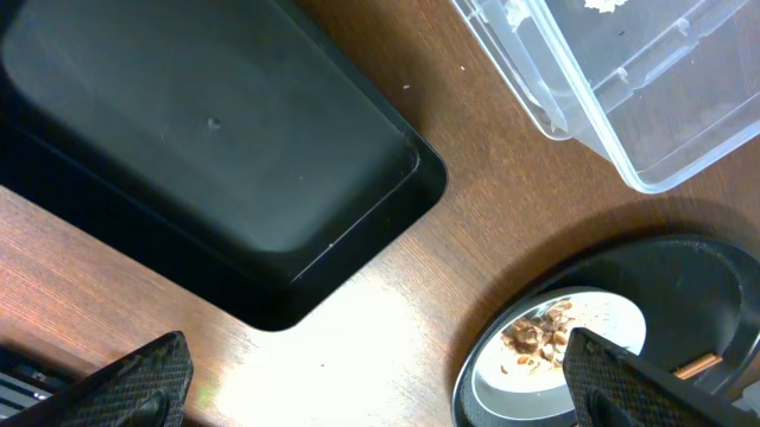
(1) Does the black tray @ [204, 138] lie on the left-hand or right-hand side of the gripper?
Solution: Left.
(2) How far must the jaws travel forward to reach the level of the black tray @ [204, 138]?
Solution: About 188 millimetres.
